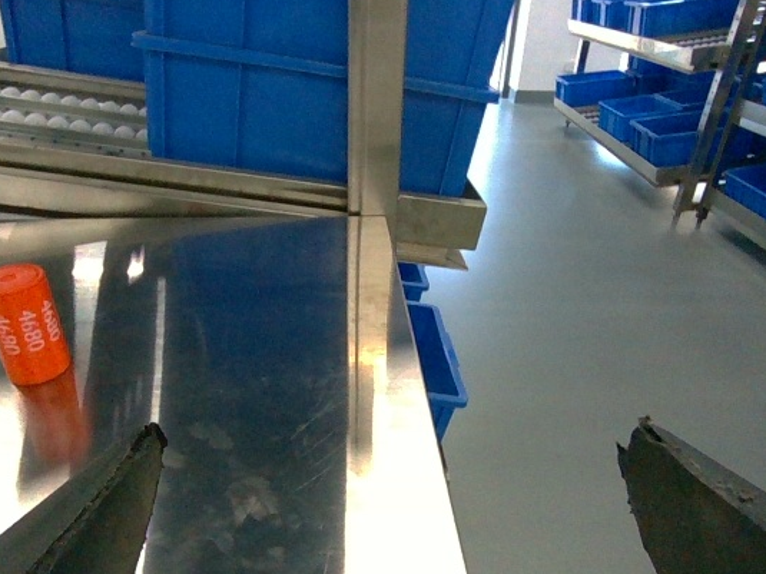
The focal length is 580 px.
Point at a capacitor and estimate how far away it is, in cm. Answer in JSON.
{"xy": [25, 327], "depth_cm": 41.9}
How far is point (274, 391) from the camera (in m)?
0.44
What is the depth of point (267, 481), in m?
0.36
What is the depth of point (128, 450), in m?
0.09
